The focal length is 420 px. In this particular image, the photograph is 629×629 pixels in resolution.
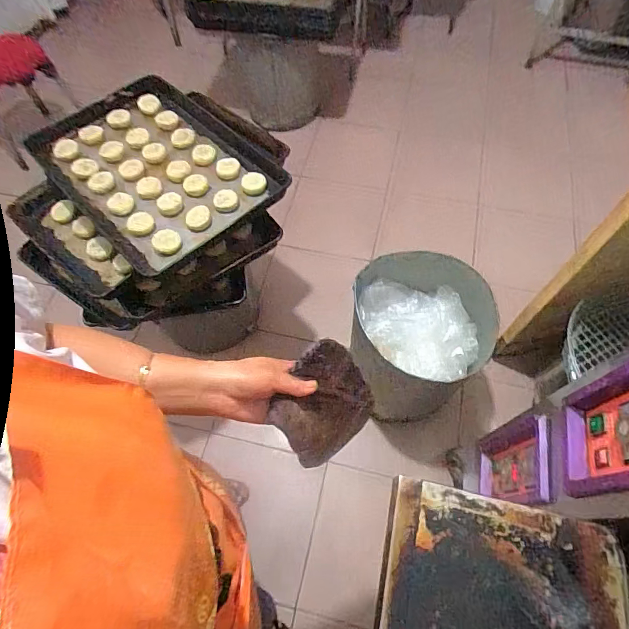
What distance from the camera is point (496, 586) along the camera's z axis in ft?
1.643

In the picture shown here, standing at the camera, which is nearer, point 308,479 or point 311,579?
point 311,579

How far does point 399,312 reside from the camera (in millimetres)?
1269

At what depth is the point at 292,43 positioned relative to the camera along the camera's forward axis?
67.65 inches

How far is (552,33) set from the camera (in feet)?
7.135

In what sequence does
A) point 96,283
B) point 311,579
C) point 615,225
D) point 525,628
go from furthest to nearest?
point 311,579 > point 96,283 > point 615,225 > point 525,628

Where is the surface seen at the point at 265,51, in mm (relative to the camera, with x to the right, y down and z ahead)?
(-215, -1155, 1838)

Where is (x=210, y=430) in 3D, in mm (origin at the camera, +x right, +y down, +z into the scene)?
(-349, 388, 1402)

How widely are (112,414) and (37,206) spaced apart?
1008 millimetres

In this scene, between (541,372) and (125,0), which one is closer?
(541,372)

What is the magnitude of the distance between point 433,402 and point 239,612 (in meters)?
0.970

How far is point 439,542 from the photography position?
520mm

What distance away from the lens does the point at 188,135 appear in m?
1.089

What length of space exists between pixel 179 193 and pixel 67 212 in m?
0.283

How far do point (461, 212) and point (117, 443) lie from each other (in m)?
2.079

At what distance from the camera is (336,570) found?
1220mm

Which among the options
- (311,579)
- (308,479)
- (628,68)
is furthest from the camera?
(628,68)

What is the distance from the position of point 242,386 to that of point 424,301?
2.988 ft

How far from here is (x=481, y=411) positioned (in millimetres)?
1461

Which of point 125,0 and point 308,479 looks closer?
point 308,479

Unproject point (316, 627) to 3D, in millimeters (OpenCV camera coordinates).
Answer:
(5, 844, 1131)

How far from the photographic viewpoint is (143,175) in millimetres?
1033

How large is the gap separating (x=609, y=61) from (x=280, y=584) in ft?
8.952
